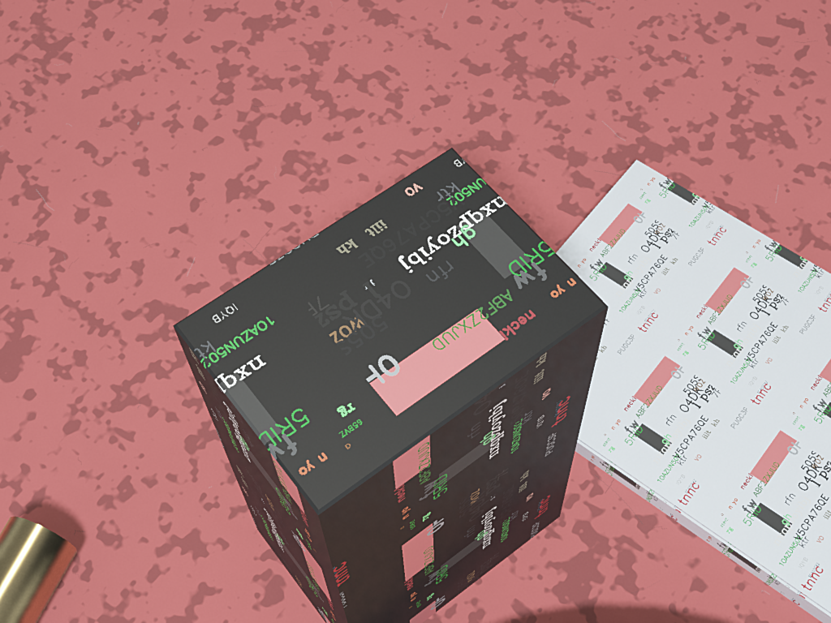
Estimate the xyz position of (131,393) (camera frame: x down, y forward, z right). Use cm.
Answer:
(3.2, 48.3, -11.3)

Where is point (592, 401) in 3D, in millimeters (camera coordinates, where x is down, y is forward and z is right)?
(34, 466, 68)

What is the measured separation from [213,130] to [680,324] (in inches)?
8.82

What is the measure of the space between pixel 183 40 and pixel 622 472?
0.291 meters

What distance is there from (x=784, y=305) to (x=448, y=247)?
0.698ft

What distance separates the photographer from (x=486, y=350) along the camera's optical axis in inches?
12.13

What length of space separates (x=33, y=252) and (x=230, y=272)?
86mm

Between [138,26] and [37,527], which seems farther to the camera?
[138,26]

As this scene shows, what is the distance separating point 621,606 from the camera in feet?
1.432

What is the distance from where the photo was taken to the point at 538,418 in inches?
13.61

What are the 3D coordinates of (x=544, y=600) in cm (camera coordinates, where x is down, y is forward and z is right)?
(10.4, 43.8, 4.7)

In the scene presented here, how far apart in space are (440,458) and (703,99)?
29.6 centimetres

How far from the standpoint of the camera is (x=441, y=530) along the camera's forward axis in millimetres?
365

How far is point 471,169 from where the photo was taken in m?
0.336

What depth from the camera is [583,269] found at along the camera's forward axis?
495 mm

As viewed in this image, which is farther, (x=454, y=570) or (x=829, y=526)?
(x=829, y=526)

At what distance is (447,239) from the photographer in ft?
1.065

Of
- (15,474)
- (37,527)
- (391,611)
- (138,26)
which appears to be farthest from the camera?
(138,26)

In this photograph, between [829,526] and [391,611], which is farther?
[829,526]

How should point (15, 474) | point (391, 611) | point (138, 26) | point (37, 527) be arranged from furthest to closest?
point (138, 26), point (15, 474), point (37, 527), point (391, 611)

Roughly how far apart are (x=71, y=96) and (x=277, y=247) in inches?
5.11

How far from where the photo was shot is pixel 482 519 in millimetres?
386

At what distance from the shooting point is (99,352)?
492 millimetres
